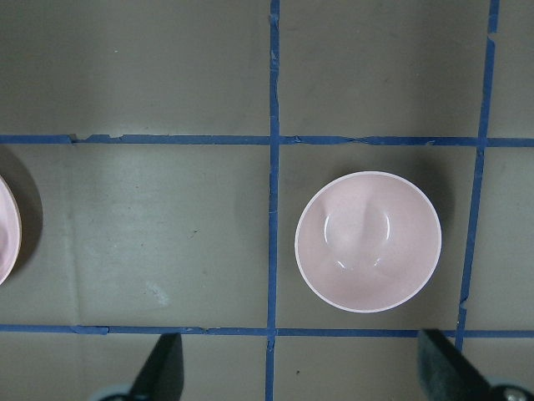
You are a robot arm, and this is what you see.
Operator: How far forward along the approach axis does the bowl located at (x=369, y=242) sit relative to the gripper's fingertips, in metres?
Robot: Estimated 0.298 metres.
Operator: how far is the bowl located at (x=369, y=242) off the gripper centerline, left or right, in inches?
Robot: Around 4.2 inches to the right.
